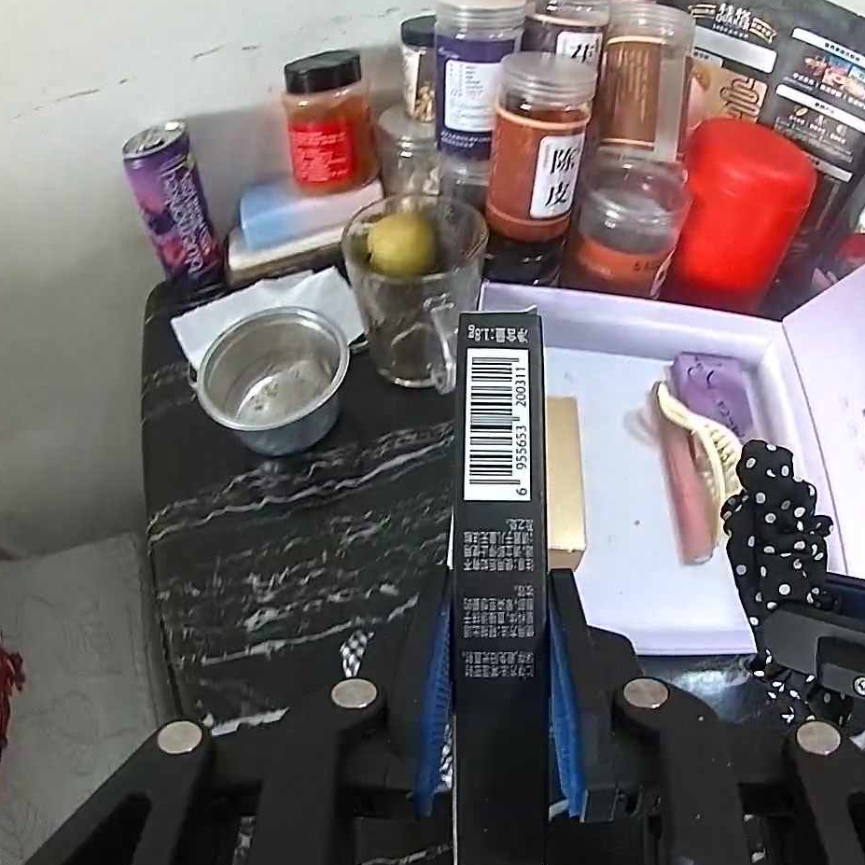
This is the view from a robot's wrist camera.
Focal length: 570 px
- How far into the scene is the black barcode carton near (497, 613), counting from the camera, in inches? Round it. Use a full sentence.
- The estimated depth of the black barcode carton near (497, 613) from the camera is 4 in.
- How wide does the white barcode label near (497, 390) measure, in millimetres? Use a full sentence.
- Measured across, the white barcode label near (497, 390) comes to 12 mm.
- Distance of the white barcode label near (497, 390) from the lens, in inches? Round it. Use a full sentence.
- Along the camera's viewing axis, the white barcode label near (497, 390) is 5 in out.
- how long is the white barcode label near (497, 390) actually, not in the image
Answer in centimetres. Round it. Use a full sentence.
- At full length, the white barcode label near (497, 390) measures close to 3 cm.
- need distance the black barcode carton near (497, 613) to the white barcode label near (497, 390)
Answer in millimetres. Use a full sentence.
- The straight-line distance between the black barcode carton near (497, 613) and the white barcode label near (497, 390) is 44 mm.
